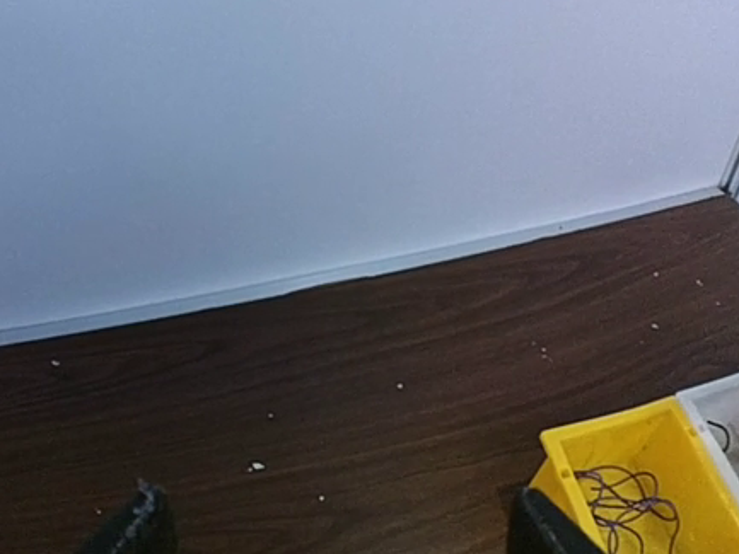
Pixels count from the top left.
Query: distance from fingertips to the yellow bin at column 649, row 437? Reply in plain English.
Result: I estimate 0.383m.
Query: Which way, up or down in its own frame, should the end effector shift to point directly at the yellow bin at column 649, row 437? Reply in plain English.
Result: It's down in the gripper's frame.
